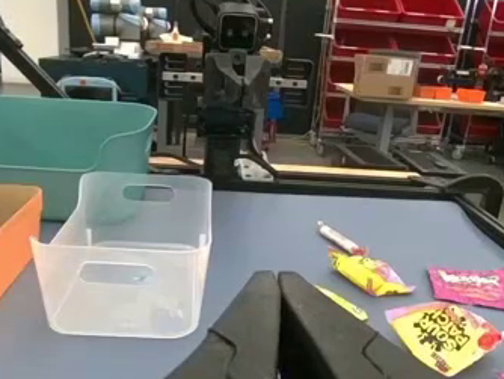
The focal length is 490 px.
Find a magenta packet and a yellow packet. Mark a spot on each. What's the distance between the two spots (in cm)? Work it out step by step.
Magenta packet: pixel (474, 287), depth ≈ 50.1 cm
Yellow packet: pixel (362, 269), depth ≈ 48.9 cm
Difference in the image plane ≈ 12.1 cm
Depth difference = 50.1 - 48.9 = 1.2 cm
Total distance = √(difference in the image plane² + depth difference²) = √(12.1² + 1.2²) = 12.2 cm
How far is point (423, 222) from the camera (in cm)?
67.2
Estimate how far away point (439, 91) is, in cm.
301.0
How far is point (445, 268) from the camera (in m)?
0.55
